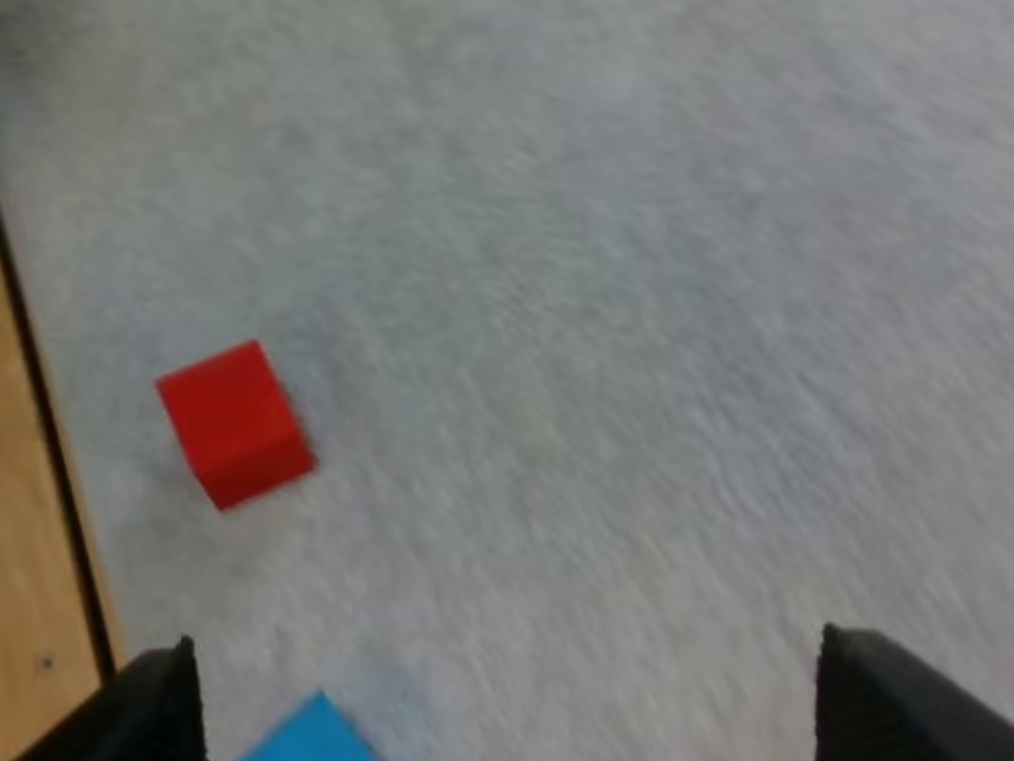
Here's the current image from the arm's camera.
Is the small red cube small enough across to fit a 6 cm opening? Return a boolean.
True

please estimate depth for the small red cube
Answer in cm. No need to be exact. Digits only.
38

